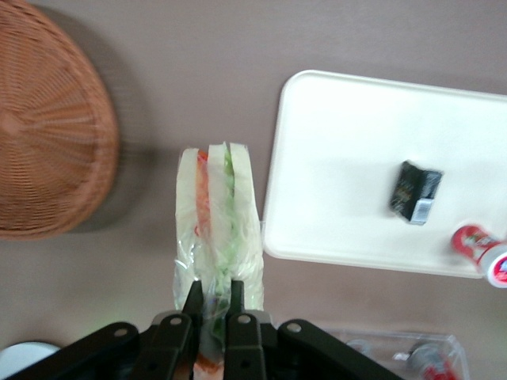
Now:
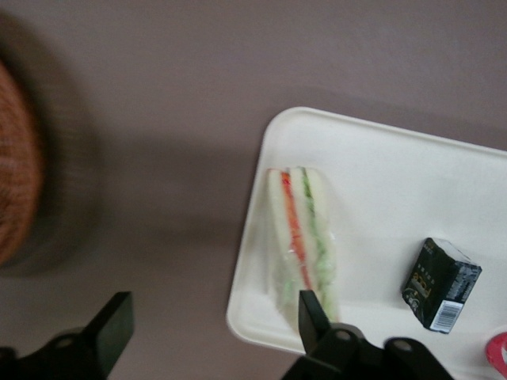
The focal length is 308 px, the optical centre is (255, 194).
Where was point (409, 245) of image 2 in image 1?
[393, 167]
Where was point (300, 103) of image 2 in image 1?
[306, 67]
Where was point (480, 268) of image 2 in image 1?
[440, 174]
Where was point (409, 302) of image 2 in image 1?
[397, 207]
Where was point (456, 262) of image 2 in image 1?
[424, 171]
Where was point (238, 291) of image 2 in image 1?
[269, 218]
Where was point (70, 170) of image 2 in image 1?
[130, 137]
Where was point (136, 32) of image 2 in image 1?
[178, 22]
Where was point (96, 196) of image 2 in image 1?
[152, 156]
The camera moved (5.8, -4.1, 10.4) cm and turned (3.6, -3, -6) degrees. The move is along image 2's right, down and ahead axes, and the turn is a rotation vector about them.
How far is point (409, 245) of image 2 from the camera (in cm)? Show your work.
Match in image 1: (393, 167)
Lens distortion: small
Without the rotation = (393, 167) rotated by (-3.6, 3, 6) degrees = (414, 202)
Shift in y = 202 - 245 = -43 px
Pixels from centre = 202 - 194 = 8 px
Depth = (focal length · move down - pixels from centre · move ahead) / shift = (308 · (-4.1) - 8 · 10.4) / (-43) = (-1262.8 - 83.2) / (-43) = -1346 / (-43) = 31.3 cm
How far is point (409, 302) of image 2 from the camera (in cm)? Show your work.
Match in image 1: (397, 207)
Lens distortion: small
Without the rotation = (397, 207) rotated by (-3.6, 3, 6) degrees = (415, 243)
Shift in y = 243 - 302 = -59 px
Pixels from centre = 243 - 194 = 49 px
Depth = (focal length · move down - pixels from centre · move ahead) / shift = (308 · (-4.1) - 49 · 10.4) / (-59) = (-1262.8 - 509.6) / (-59) = -1772.4 / (-59) = 30.0 cm
